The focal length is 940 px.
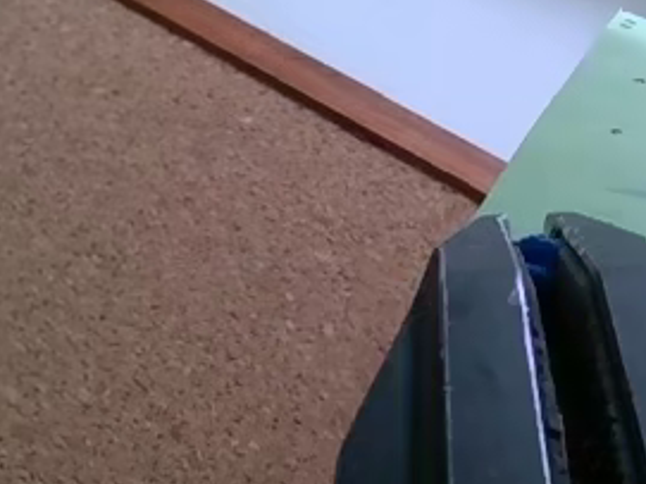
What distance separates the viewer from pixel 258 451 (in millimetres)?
197

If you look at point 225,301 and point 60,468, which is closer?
point 60,468

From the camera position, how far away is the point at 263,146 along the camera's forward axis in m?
0.270

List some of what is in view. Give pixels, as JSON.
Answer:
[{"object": "pushpin", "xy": [532, 256]}]

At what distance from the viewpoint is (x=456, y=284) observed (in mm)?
77

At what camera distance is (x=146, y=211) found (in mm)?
245

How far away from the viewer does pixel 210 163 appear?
0.859 feet

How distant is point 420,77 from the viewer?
0.983ft

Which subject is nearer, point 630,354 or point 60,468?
point 630,354

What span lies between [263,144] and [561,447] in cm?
21.5

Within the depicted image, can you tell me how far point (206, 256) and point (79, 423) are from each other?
0.182 feet

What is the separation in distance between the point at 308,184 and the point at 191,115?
0.141ft

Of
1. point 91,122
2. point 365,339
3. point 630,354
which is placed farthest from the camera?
point 91,122

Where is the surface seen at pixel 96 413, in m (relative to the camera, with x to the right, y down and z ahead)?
(-0.046, 0.035, 0.200)

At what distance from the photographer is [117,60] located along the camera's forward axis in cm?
29.1

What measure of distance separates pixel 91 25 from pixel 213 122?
2.39 inches

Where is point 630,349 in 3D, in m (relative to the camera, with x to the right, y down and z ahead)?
(0.023, 0.008, 0.069)

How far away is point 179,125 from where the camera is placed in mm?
272
